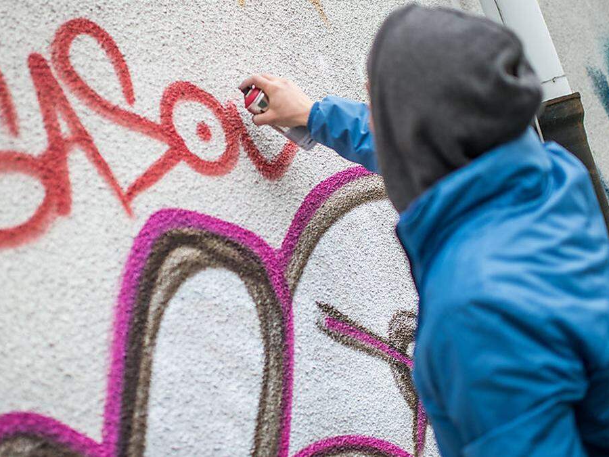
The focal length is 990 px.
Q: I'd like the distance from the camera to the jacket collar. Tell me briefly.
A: From where the picture was taken, the jacket collar is about 1.39m away.
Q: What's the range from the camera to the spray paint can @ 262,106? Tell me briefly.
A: From the lens, the spray paint can @ 262,106 is about 1.84m away.
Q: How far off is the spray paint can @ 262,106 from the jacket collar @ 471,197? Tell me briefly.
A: The distance separating the jacket collar @ 471,197 and the spray paint can @ 262,106 is roughly 0.56m.
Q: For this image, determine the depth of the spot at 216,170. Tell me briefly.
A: In this image, the depth of the spot at 216,170 is roughly 1.80m.
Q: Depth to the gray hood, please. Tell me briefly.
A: The range from the camera to the gray hood is 1.39m.
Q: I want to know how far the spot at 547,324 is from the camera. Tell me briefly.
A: The estimated depth of the spot at 547,324 from the camera is 1.33m.
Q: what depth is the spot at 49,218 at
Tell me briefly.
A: Along the camera's viewing axis, the spot at 49,218 is 1.54m out.
